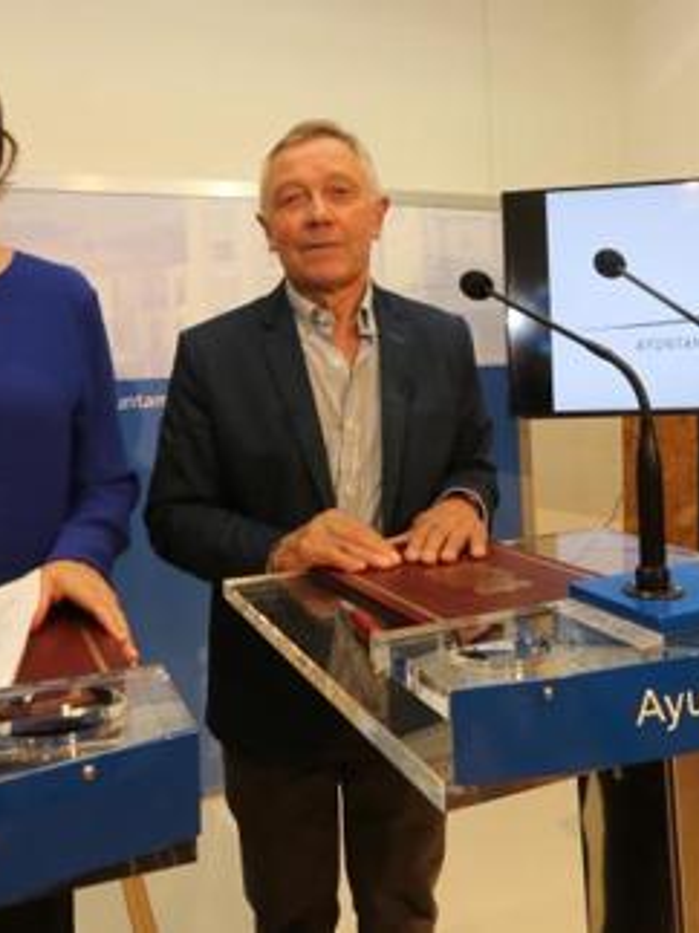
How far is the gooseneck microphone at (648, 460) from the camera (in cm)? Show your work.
Opposite edges: (482, 270), (670, 598)
Real size across the line of sight: about 35.8 cm
Size in pixels = sqrt((670 - 482)^2 + (598 - 270)^2) = 378 px
Focal length: about 890 px
Distance from the camera = focal length * real size / size in pixels = 890 * 35.8 / 378 = 84.3 cm
